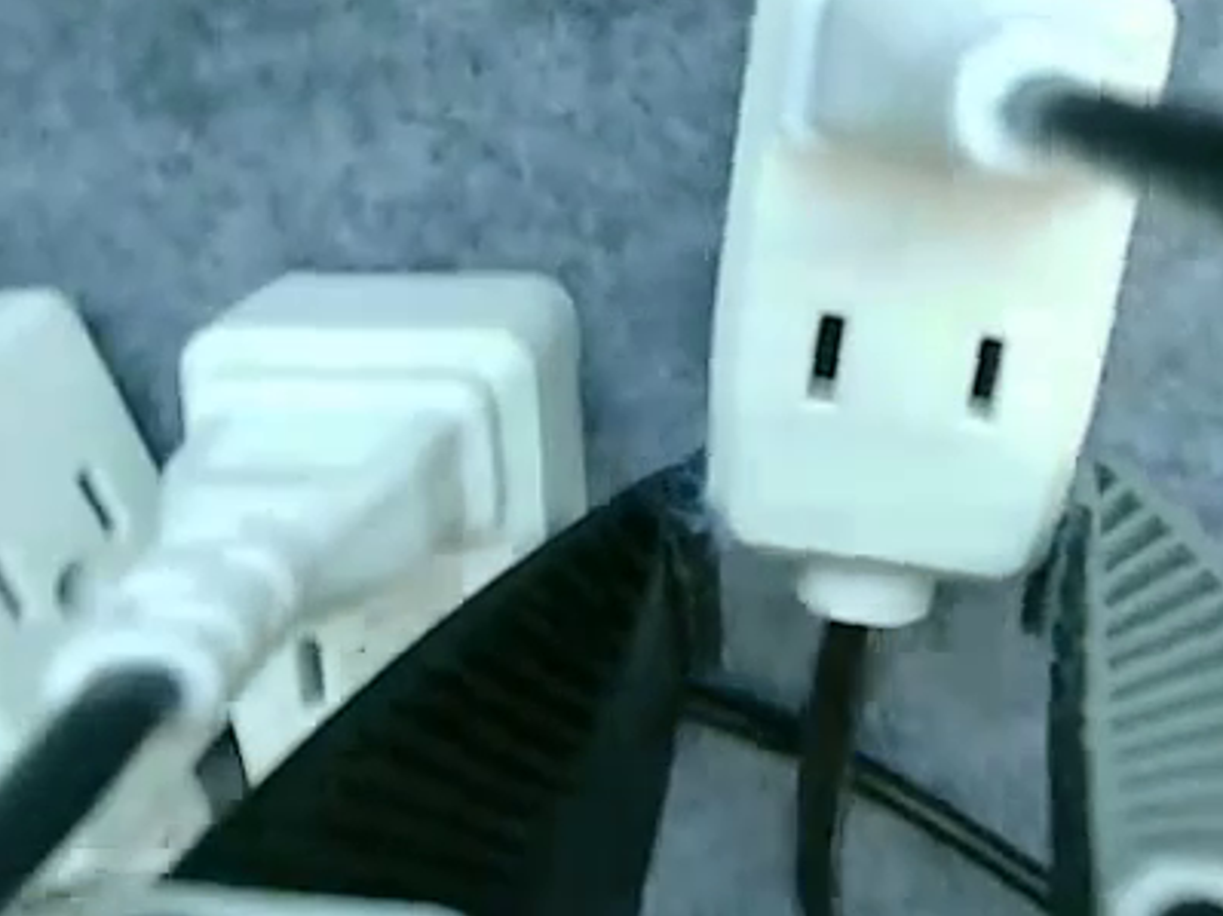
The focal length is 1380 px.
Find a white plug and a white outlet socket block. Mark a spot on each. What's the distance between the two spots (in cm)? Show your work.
White plug: pixel (918, 280), depth ≈ 9.8 cm
White outlet socket block: pixel (482, 347), depth ≈ 10.9 cm
Offset across the image ≈ 3.4 cm
Depth offset = 10.9 − 9.8 = 1.1 cm
Distance = √(offset across the image² + depth offset²) = √(3.4² + 1.1²) = 3.6 cm
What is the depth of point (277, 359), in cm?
10.9
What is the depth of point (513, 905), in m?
0.082
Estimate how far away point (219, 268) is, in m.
0.127
